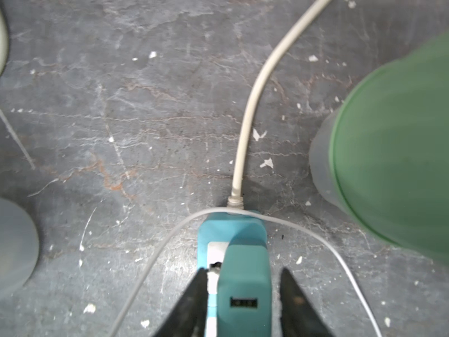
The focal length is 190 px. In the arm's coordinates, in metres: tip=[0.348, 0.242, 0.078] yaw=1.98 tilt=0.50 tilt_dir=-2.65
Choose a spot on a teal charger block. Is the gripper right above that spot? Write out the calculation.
Teal charger block: at (244, 291)
Spot straight below the gripper: (247, 276)
Error right in the image ≈ -0.001 m
Error up in the image ≈ 0.001 m
Image right, in the arm's axes = (cos(yaw), sin(yaw)) = (cos(1.98), sin(1.98)) = (-0.398, 0.917)
Image up, in the arm's axes = (-sin(yaw), cos(yaw)) = (-0.917, -0.398)
Move = error right × image right + error up × image up = -0.001 × (-0.398, 0.917) + 0.001 × (-0.917, -0.398) = (-0.001, -0.001) m
Target = tip + move = (0.348, 0.242) + (-0.001, -0.001) = (0.347, 0.241) m
Length of the move = √((-0.001)² + (-0.001)²) = 0.001 m
Lined up (within 0.02 m)? 0.001 < 0.02, so yes
